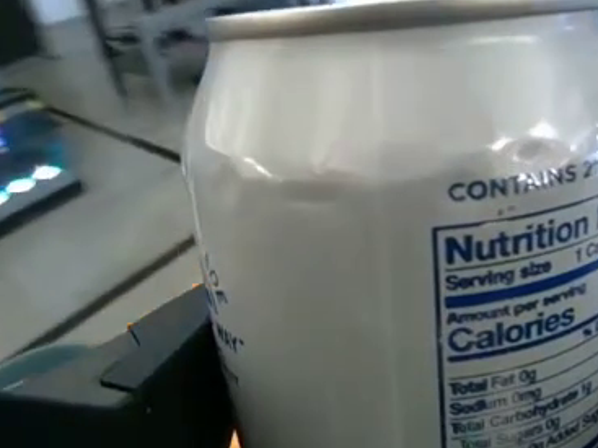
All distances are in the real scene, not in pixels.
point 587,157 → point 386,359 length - 33 millimetres
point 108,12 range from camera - 3280 millimetres
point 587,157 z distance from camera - 55 millimetres
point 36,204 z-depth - 2635 millimetres
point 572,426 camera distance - 65 millimetres
